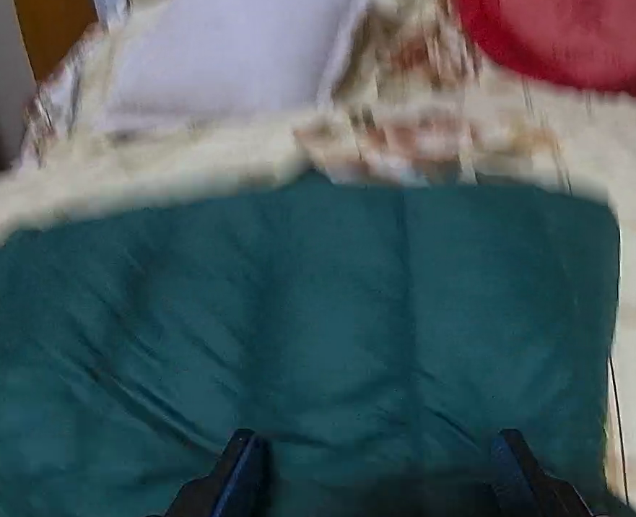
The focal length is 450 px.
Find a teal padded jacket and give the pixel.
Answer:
(258, 320)

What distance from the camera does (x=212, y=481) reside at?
0.291ft

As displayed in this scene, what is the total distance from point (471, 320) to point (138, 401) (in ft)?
0.407

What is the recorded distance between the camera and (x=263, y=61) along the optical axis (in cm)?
59.2

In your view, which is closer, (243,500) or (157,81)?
(243,500)

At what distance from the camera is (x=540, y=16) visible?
2.205ft

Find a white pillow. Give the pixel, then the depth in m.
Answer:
(236, 32), 0.603 m

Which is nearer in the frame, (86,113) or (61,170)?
(61,170)

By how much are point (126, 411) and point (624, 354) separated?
0.719 ft

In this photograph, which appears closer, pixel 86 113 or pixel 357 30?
pixel 357 30

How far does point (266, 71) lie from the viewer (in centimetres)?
59.1

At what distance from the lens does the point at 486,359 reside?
5.48 inches

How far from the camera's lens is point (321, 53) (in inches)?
23.76

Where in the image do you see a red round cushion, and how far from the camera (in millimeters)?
(568, 24), 649 millimeters

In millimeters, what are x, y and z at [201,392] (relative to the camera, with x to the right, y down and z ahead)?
(-41, 45, 146)

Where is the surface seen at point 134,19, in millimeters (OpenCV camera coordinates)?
(-392, -511, 785)

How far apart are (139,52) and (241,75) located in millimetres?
221

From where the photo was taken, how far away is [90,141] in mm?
699

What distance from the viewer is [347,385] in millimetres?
139

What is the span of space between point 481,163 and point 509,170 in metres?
0.027
